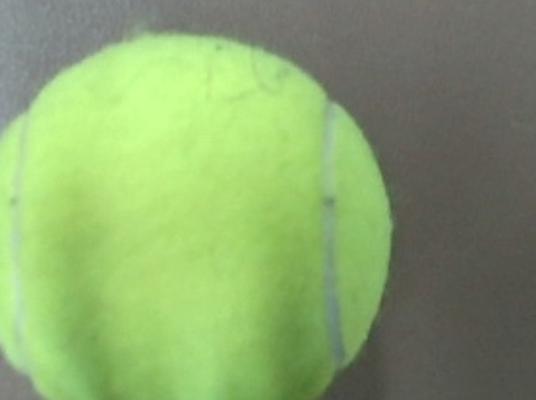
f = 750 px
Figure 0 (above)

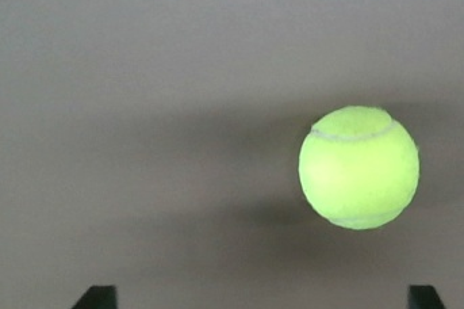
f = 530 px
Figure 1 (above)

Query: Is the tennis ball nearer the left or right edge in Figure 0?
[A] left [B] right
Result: A
